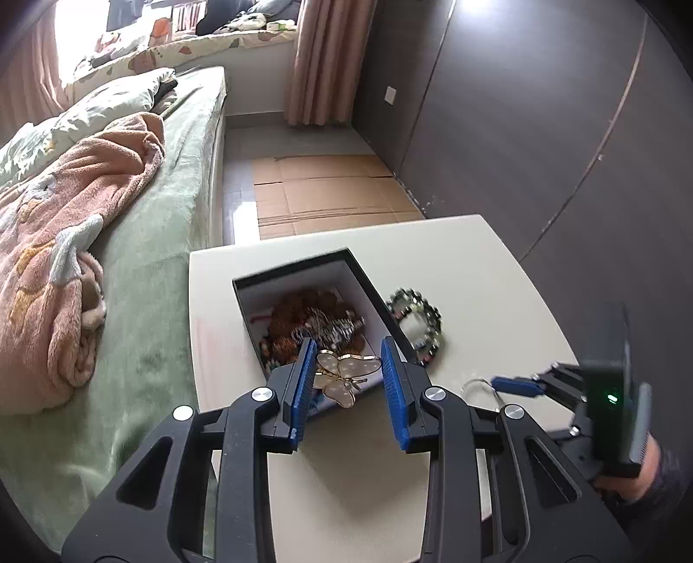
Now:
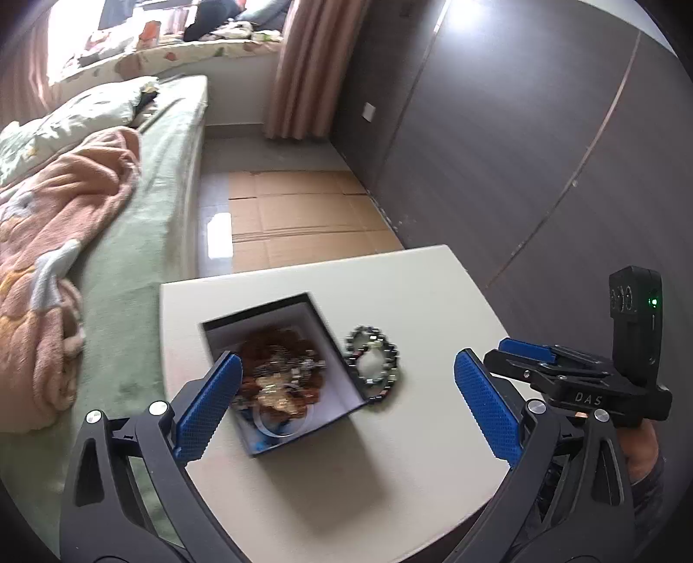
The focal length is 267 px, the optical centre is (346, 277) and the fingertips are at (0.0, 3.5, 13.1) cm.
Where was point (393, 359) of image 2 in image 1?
[436, 323]
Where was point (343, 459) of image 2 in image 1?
[385, 432]
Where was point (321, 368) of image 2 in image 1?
[362, 331]
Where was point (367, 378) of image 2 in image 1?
[410, 342]
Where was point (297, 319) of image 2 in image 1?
[335, 279]
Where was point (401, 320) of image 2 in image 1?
[441, 285]
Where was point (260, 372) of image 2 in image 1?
[297, 336]
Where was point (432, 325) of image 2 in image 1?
[472, 291]
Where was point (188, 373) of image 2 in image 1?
[216, 340]
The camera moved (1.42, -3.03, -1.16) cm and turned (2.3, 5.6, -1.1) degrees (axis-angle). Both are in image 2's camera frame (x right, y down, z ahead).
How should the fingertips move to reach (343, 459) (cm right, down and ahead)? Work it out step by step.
In image 1: (385, 432)
Lens distortion: too large to triangulate
Depth by eye ≈ 20.7 cm
Right of the camera ≈ -0.3 cm
Down from the camera ≈ 17.0 cm
Offset = (right, down, depth) - fingertips = (-0.3, 17.0, 20.7) - (0.0, 3.5, 13.1) = (-0.3, 13.5, 7.6) cm
Is that point where the fingertips would close? no
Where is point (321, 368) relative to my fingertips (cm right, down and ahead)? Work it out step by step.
In image 1: (362, 331)
Lens distortion: too large to triangulate
Depth by eye ≈ 24.7 cm
Right of the camera ≈ -2.5 cm
Down from the camera ≈ 8.8 cm
Offset = (right, down, depth) - fingertips = (-2.5, 8.8, 24.7) - (0.0, 3.5, 13.1) = (-2.5, 5.3, 11.6) cm
Is that point where the fingertips would close? no
